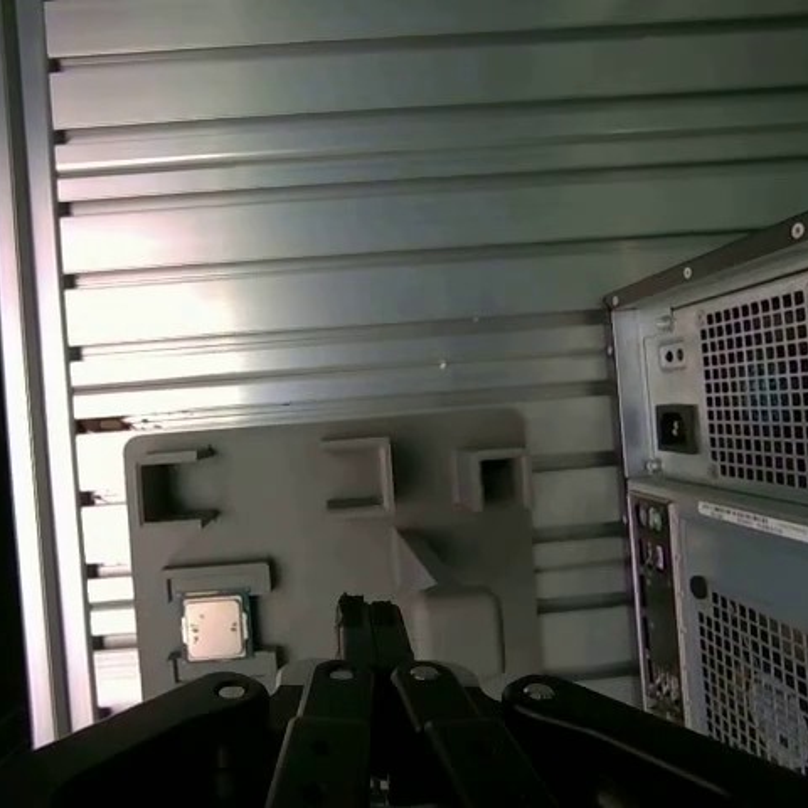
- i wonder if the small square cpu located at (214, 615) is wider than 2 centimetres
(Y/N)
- Y
